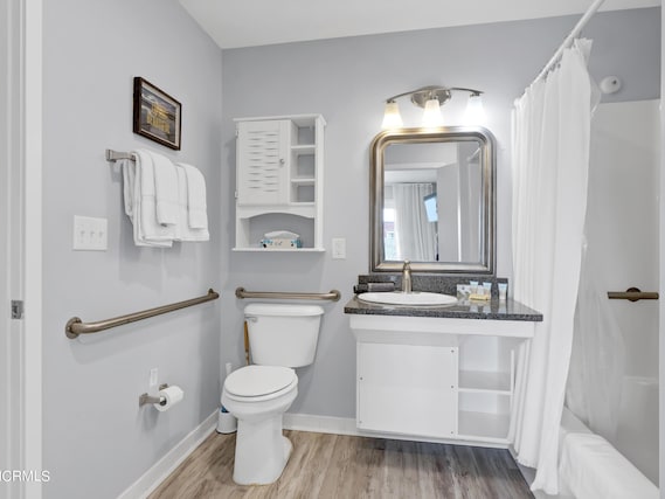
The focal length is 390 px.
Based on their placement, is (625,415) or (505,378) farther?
(505,378)

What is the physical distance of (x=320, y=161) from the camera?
2370mm

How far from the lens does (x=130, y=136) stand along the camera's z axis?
1706 mm

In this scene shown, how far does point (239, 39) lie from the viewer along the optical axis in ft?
8.08

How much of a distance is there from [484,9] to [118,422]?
9.15ft

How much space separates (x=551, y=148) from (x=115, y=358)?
82.6 inches

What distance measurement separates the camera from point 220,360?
2.57 m

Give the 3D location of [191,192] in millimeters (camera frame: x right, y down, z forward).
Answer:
(-704, -284, 1896)

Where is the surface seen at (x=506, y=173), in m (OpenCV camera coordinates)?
(1.03, -0.45, 2.33)

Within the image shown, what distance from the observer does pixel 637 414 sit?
180cm

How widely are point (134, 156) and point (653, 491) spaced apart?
215cm

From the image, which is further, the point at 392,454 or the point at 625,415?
the point at 392,454

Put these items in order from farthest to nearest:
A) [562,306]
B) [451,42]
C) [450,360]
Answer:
[451,42] → [450,360] → [562,306]

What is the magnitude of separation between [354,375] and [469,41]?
7.09ft

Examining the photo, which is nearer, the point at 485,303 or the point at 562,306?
the point at 562,306

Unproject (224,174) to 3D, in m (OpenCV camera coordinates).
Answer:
(-0.72, -0.50, 2.57)

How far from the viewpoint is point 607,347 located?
177cm

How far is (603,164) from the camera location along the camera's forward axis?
75.0 inches

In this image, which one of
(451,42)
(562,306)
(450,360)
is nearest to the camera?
(562,306)

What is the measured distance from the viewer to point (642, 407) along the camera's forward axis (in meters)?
1.80

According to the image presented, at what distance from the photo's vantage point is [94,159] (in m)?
1.49

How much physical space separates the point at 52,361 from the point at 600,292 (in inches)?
87.6

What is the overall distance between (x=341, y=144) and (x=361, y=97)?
32cm
